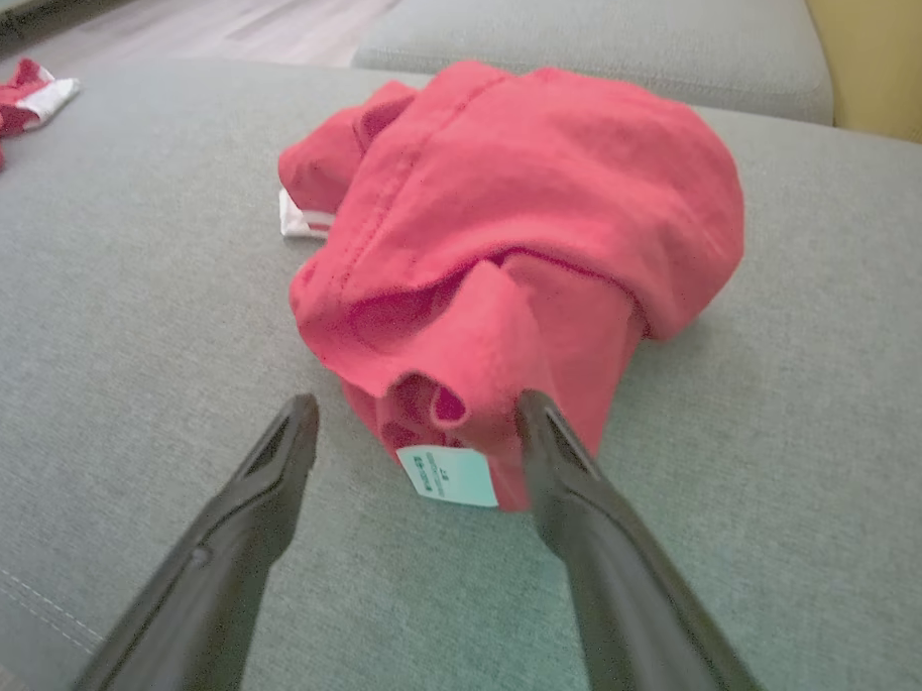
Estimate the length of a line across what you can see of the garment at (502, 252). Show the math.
Physical size ≈ 15.4 cm
Endpoints: (341, 379), (688, 108)
Size in pixels = √((688 - 341)² + (379 - 108)²) = 440 px
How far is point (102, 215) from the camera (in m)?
0.31
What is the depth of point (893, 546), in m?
0.16
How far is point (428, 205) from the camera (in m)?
0.15
